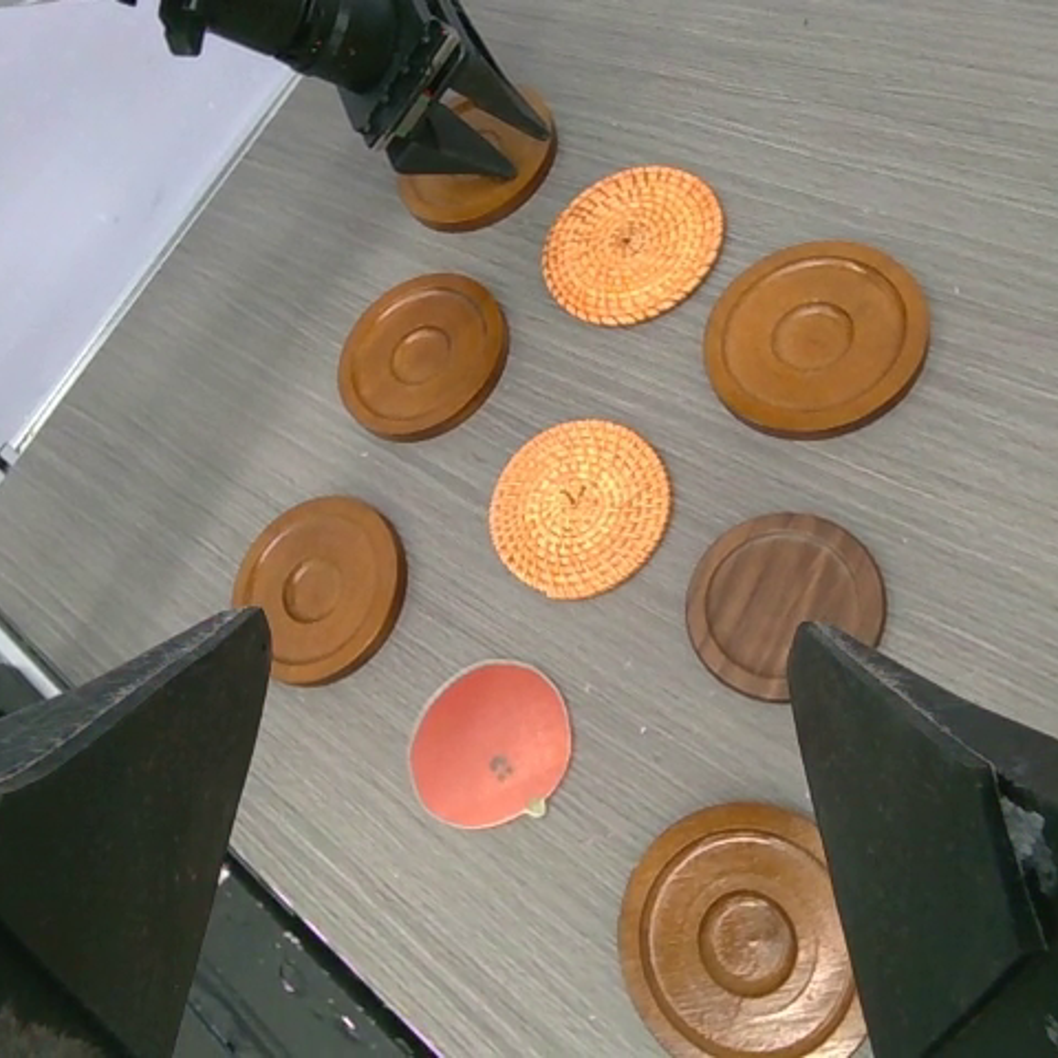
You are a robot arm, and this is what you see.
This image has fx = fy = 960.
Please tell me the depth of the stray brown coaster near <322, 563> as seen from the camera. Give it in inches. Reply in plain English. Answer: The distance between the lens and the stray brown coaster near <322, 563> is 21.3 inches.
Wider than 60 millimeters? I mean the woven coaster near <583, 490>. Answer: yes
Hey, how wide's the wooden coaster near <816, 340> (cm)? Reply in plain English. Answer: In reality, the wooden coaster near <816, 340> is 10.7 centimeters wide.
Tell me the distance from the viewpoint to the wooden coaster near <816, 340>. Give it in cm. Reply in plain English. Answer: The z-distance from the camera to the wooden coaster near <816, 340> is 47.8 centimeters.
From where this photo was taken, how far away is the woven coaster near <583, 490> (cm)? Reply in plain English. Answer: The distance from the camera to the woven coaster near <583, 490> is 49.8 centimeters.
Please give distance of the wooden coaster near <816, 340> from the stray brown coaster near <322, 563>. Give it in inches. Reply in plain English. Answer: Measured point to point, the wooden coaster near <816, 340> and the stray brown coaster near <322, 563> are 11.5 inches apart.
